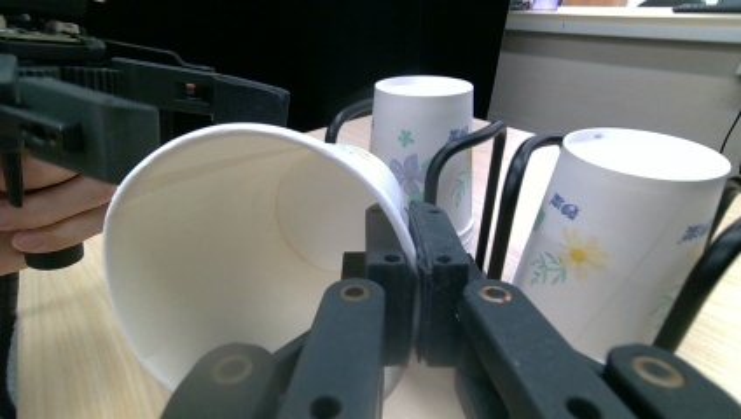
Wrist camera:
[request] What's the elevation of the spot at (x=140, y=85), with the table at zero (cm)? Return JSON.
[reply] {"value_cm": 15.8}
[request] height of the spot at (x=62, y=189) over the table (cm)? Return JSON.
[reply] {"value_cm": 12.2}
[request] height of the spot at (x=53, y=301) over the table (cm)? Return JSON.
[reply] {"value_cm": 0.0}
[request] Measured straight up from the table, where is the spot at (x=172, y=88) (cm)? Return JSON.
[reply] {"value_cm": 15.5}
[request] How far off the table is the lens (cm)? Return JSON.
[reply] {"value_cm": 19.4}
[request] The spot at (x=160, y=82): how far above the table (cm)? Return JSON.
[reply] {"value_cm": 15.8}
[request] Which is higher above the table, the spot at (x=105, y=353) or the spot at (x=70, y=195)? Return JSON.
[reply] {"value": "spot at (x=70, y=195)"}
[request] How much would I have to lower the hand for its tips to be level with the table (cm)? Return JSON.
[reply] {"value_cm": 13.1}
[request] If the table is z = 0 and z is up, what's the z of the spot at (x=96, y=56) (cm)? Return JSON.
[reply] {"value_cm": 17.0}
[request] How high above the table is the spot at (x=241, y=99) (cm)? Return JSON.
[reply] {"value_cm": 15.0}
